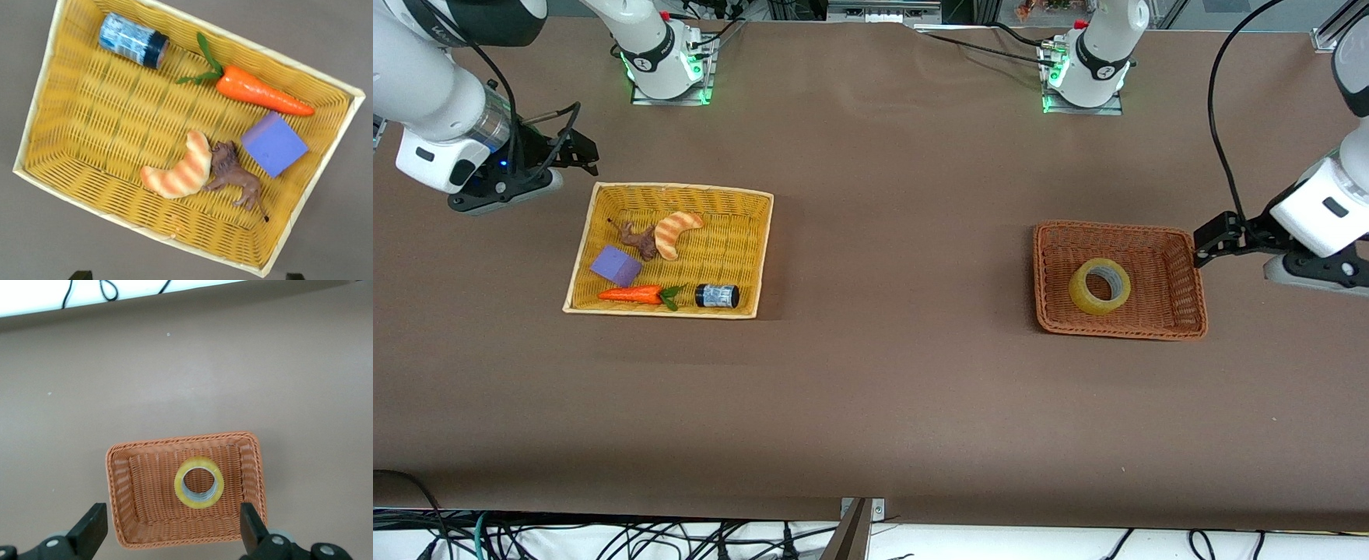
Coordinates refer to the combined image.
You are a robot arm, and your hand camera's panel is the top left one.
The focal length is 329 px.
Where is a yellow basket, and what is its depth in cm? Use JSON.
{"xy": [43, 118], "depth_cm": 44.5}
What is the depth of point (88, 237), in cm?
54.2
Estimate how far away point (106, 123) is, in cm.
48.7
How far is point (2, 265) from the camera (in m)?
0.56
